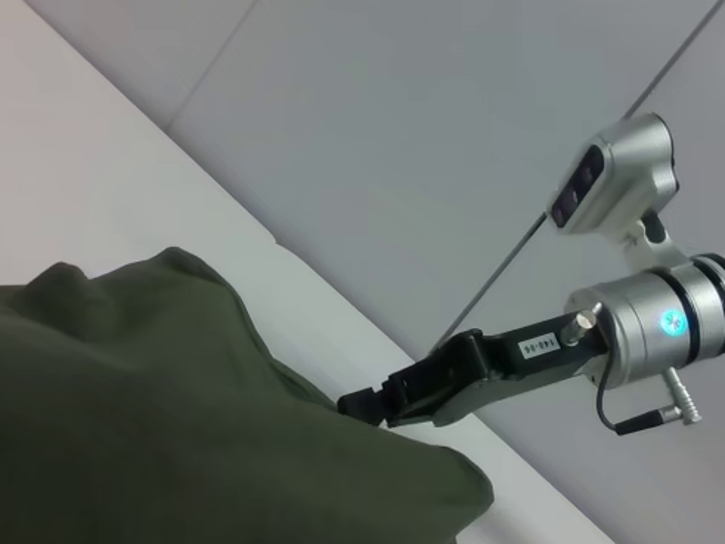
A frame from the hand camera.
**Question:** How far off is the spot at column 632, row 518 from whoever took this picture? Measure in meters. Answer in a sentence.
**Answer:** In this image, the depth of the spot at column 632, row 518 is roughly 0.809 m.

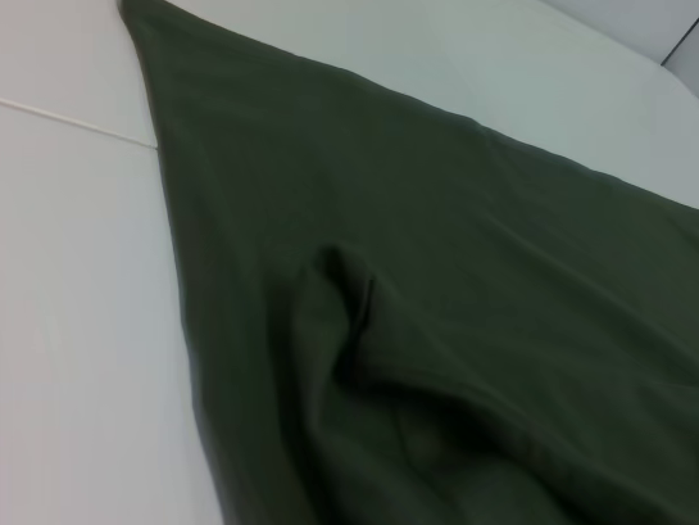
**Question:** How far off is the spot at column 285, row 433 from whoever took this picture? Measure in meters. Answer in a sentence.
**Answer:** In this image, the depth of the spot at column 285, row 433 is roughly 0.245 m.

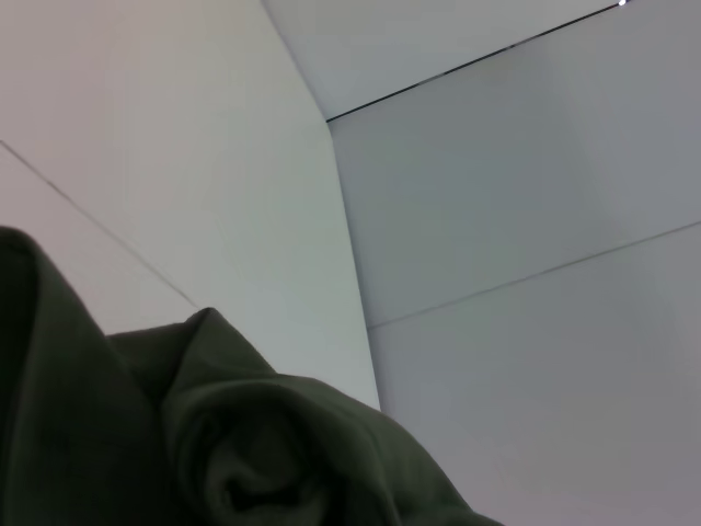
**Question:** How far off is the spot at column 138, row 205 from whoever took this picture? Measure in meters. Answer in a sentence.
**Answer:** In this image, the depth of the spot at column 138, row 205 is roughly 0.410 m.

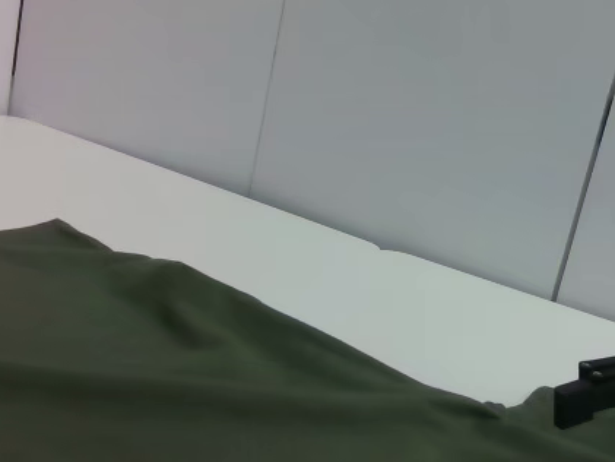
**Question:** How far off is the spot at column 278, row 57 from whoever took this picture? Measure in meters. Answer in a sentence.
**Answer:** In this image, the depth of the spot at column 278, row 57 is roughly 1.027 m.

